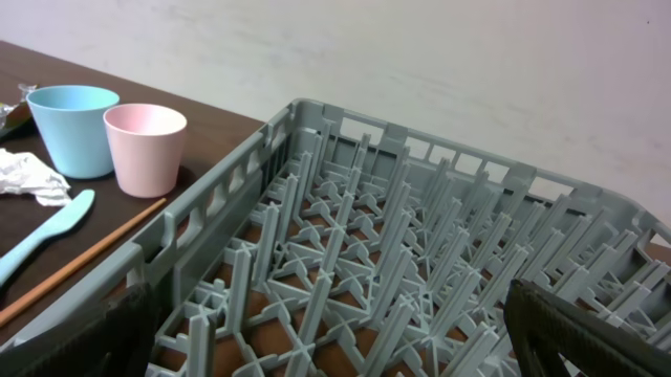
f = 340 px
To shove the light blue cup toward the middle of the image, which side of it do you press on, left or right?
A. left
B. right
A
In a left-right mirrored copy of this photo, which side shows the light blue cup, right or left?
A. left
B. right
B
